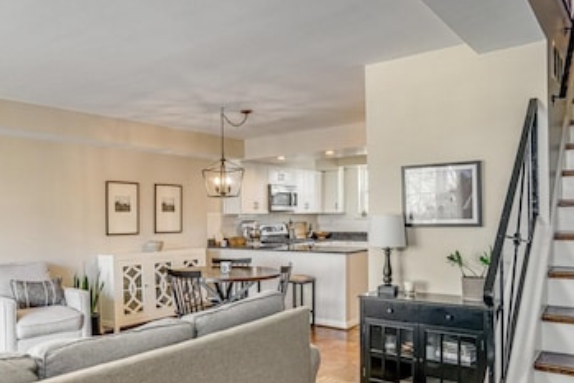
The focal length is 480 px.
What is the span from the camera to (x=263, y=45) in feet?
10.7

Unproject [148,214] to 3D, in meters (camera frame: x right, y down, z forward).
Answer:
(-1.84, 0.31, 6.04)

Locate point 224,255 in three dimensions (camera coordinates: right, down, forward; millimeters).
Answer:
(-921, 921, 6661)

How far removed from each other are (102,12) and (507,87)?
2.57 meters

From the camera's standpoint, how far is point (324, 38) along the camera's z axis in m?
3.24

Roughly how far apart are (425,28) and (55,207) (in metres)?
3.98

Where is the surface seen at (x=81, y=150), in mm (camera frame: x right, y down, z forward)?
(-2399, -477, 5226)

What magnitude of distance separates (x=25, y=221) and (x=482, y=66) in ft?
14.2

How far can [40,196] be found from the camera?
4.77m

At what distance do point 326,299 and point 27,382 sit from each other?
463 centimetres

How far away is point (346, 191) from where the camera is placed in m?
8.41

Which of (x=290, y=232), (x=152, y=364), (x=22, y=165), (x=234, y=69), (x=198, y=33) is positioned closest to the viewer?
(x=152, y=364)

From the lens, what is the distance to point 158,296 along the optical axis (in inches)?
223

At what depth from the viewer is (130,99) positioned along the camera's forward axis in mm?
4409

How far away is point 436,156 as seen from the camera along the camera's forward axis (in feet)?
11.7

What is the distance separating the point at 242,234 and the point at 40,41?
16.6 ft

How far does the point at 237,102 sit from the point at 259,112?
0.51 m

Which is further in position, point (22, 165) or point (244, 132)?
point (244, 132)

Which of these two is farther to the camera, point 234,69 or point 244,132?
point 244,132

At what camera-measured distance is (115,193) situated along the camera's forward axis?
559cm

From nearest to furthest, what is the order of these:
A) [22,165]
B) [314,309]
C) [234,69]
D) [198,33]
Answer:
[198,33] → [234,69] → [22,165] → [314,309]

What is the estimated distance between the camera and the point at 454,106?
11.6ft

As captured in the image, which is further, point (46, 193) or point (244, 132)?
point (244, 132)
